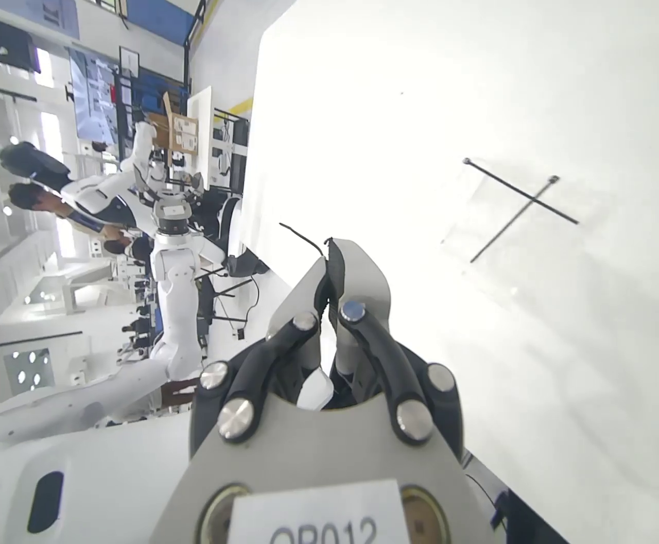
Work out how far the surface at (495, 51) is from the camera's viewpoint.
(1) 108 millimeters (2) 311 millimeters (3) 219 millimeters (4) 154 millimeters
3
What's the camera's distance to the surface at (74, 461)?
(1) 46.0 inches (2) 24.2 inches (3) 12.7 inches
3
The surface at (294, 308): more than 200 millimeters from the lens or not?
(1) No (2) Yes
1
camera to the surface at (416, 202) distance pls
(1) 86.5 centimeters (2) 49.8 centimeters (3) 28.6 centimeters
3
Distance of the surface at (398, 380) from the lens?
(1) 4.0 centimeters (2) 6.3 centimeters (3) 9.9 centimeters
2
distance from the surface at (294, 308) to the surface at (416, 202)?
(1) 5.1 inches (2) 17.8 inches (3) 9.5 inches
3
